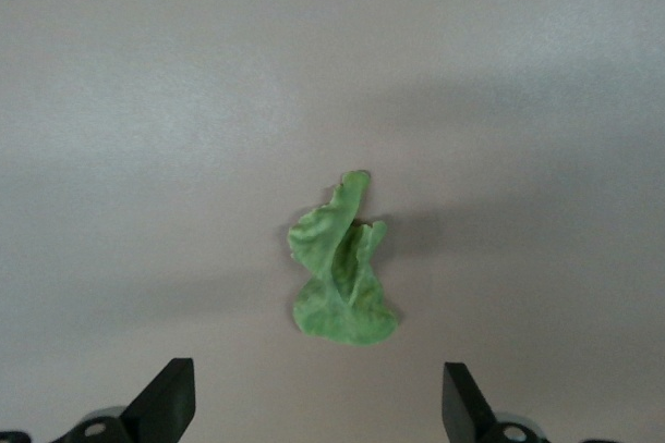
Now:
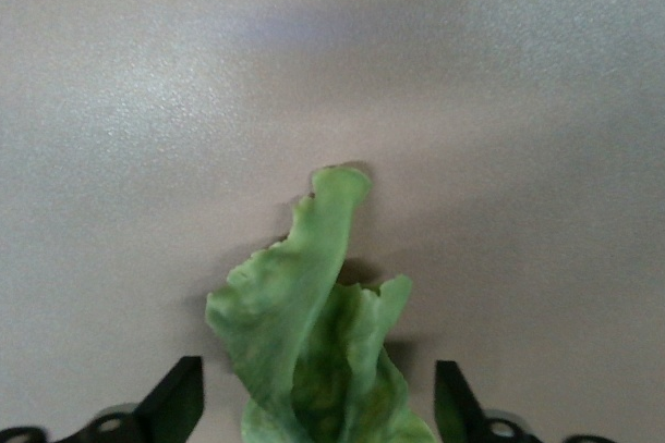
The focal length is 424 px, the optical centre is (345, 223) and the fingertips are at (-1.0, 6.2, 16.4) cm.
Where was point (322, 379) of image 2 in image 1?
[342, 269]
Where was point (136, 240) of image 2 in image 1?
[251, 201]
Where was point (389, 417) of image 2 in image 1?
[372, 298]
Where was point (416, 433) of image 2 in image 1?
[385, 313]
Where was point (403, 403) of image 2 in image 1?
[379, 296]
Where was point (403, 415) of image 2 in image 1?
[377, 302]
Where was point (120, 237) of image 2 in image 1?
[243, 199]
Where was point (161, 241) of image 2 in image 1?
[264, 202]
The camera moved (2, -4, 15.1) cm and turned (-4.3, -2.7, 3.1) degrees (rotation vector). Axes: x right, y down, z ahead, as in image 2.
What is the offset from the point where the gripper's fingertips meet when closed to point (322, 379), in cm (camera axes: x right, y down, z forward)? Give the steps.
Match in image 1: (342, 269)
Lens distortion: small
Without the rotation = (342, 269) rotated by (4.3, 2.7, -3.1) degrees = (364, 237)
Parallax in y = 237 - 379 = -142 px
Pixels from centre = 237 - 223 = 14 px
Depth = (focal length × move down - pixels from centre × move ahead) / parallax = (424 × (-4) - 14 × 15.1) / (-142) = (-1696 - 211.4) / (-142) = -1907.4 / (-142) = 13.4 cm
Right of the camera = (x - centre x) × depth / focal length = (322 - 345) × 13.4 / 424 = -0.7 cm
Down from the camera = (y - centre y) × depth / focal length = (379 - 223) × 13.4 / 424 = 4.9 cm
Offset = (right, down, depth) - fingertips = (-0.7, 4.9, 13.4) - (-1.0, 6.2, 16.4) = (0.3, -1.3, -3.0) cm
Would closing now pinch that exact spot? maybe
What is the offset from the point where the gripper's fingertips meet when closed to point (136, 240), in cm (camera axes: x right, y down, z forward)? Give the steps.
Match in image 1: (251, 201)
Lens distortion: small
Without the rotation = (251, 201) rotated by (4.3, 2.7, -3.1) degrees = (269, 174)
Parallax in x = 269 - 136 = 133 px
Pixels from centre = 269 - 345 = -76 px
Depth = (focal length × move right - pixels from centre × move ahead) / parallax = (424 × 2 - (-76) × 15.1) / 133 = (848 - (-1147.6)) / 133 = 1995.6 / 133 = 15.0 cm
Right of the camera = (x - centre x) × depth / focal length = (136 - 345) × 15.0 / 424 = -7.4 cm
Down from the camera = (y - centre y) × depth / focal length = (240 - 223) × 15.0 / 424 = 0.6 cm
Offset = (right, down, depth) - fingertips = (-7.4, 0.6, 15.0) - (-1.0, 6.2, 16.4) = (-6.4, -5.6, -1.4) cm
Would closing now pinch that exact spot? no
